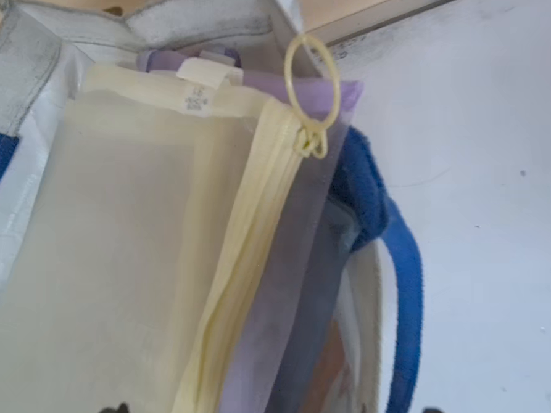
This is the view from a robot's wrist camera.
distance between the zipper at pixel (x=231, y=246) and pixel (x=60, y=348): 9.0 centimeters
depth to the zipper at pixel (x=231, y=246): 14.1 centimeters
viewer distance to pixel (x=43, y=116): 22.2 centimeters
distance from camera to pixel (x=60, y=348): 17.0 centimeters
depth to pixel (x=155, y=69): 17.7 centimeters
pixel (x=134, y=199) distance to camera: 17.1 centimeters
